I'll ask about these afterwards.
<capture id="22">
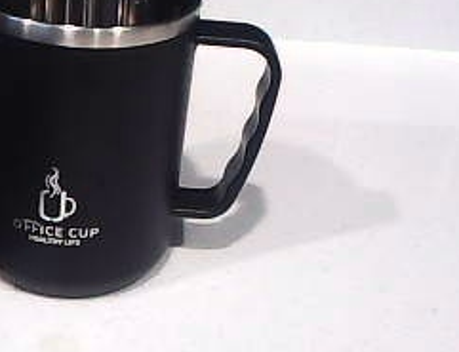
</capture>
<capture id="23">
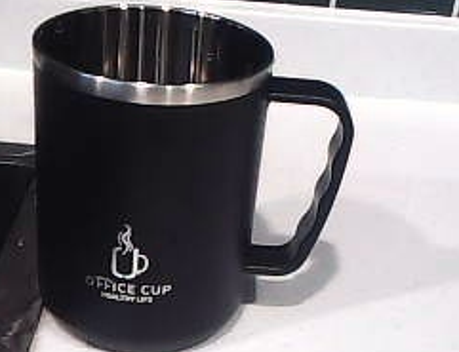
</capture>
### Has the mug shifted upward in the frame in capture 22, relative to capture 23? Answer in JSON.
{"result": "yes"}

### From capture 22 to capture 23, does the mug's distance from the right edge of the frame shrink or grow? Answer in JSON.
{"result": "shrink"}

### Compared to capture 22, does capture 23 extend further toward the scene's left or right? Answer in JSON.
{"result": "left"}

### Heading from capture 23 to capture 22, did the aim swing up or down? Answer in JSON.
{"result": "down"}

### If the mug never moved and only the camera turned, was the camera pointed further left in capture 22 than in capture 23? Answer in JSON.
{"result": "no"}

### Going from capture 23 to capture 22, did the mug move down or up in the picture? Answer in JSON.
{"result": "up"}

